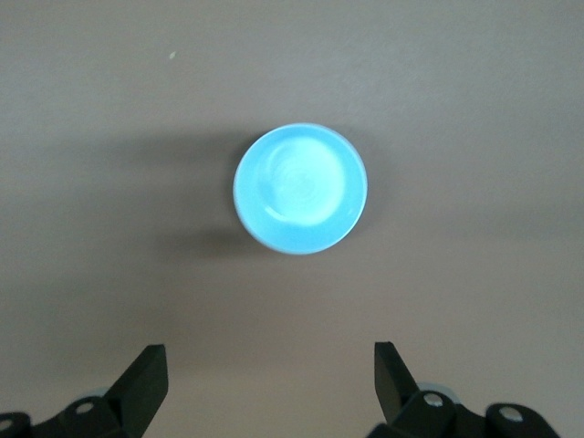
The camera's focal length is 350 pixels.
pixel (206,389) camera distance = 43.1cm
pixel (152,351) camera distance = 13.9cm
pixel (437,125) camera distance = 34.1cm
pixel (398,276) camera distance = 38.7cm
